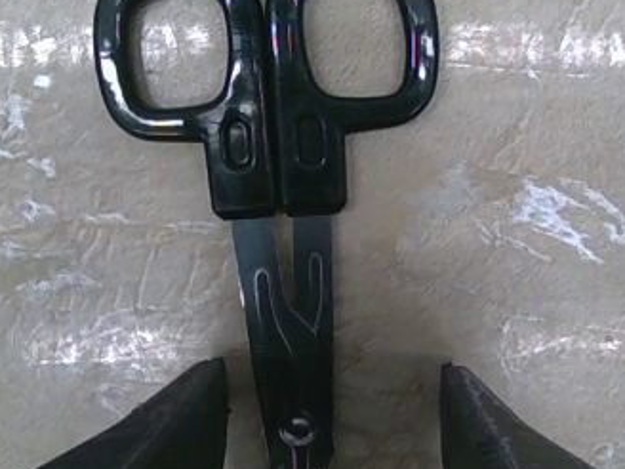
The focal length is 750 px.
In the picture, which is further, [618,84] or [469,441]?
[618,84]

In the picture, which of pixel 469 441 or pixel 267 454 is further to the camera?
pixel 267 454

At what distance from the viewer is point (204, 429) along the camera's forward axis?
0.122 meters

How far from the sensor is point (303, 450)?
148mm

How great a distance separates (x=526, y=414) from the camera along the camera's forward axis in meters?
0.149

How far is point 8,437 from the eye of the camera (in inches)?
6.19

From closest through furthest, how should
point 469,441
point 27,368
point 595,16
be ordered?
point 469,441 < point 595,16 < point 27,368

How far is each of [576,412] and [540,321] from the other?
21 mm

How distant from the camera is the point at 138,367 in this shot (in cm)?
15.2

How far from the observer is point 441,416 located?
142mm

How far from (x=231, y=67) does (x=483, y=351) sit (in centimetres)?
7.3

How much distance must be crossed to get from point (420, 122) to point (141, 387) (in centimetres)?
7.7

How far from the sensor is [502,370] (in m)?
0.147

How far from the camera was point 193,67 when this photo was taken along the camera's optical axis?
141mm

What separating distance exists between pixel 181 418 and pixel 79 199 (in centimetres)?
5.6

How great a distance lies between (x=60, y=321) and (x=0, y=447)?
0.031 meters

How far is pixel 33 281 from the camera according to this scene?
0.151 meters

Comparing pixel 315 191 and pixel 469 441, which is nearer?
pixel 469 441

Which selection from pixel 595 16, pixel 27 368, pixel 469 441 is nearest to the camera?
pixel 469 441

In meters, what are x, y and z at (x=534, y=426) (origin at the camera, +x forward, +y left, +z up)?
(0.149, -0.046, -0.040)

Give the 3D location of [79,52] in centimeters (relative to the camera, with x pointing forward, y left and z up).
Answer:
(14.2, 4.3, 3.4)

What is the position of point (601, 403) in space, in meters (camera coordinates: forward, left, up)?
(0.147, -0.059, -0.035)

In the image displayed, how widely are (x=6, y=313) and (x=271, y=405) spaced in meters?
0.056
